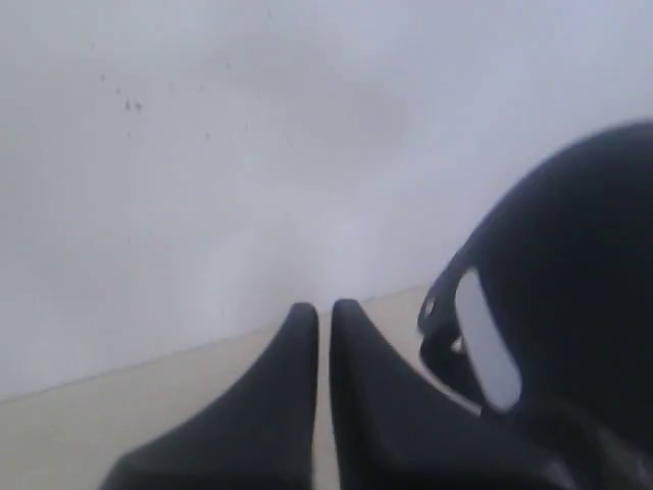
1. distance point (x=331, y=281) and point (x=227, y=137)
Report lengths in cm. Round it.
27 centimetres.
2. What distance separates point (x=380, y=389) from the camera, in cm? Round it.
8 centimetres.
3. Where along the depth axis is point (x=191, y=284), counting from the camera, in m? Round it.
0.62 metres.
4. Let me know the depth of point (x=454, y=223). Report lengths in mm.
723 millimetres.
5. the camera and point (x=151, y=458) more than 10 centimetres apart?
Nope.
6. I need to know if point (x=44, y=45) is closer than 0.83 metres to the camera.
Yep.
